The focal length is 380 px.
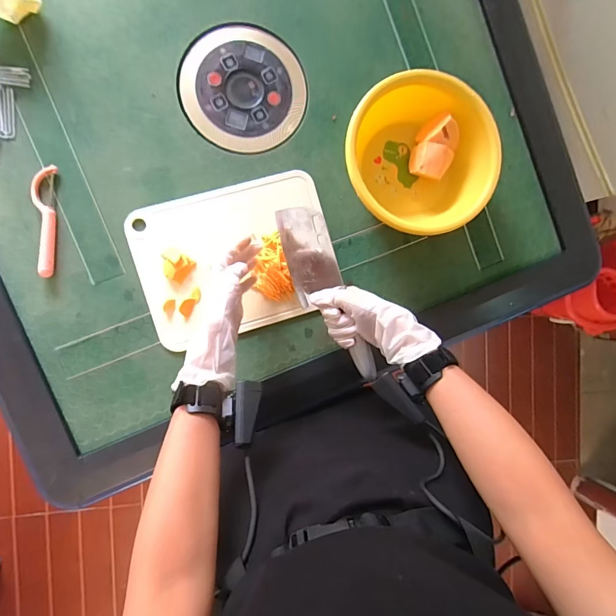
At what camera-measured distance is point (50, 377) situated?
564 mm

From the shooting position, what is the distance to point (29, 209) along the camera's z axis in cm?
55.4

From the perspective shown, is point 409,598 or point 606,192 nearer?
point 409,598

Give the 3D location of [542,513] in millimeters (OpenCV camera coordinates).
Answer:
(184, 162, 302)

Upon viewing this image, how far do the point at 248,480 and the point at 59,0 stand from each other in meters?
0.690

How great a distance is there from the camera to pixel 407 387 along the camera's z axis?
1.439ft

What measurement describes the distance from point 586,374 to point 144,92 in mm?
1821

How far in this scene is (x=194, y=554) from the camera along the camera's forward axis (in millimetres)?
312

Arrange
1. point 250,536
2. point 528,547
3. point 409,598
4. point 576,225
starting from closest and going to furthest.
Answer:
point 409,598, point 528,547, point 250,536, point 576,225

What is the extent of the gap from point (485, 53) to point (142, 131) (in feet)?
1.829

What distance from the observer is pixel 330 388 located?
637mm

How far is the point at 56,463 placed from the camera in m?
0.559

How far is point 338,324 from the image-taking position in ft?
1.624

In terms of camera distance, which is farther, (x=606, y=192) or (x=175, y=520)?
(x=606, y=192)

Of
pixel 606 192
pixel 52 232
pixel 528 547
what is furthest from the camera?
pixel 606 192

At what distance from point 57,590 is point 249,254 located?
4.886ft

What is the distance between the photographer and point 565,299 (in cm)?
120.9

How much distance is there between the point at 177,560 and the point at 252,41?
0.669 metres

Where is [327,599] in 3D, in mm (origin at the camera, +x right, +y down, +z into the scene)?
(12, 177, 233)

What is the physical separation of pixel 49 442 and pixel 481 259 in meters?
0.723

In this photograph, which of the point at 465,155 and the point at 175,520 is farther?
the point at 465,155

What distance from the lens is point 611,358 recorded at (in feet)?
5.243

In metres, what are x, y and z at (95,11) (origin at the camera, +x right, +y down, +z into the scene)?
(-0.305, -0.424, 0.550)
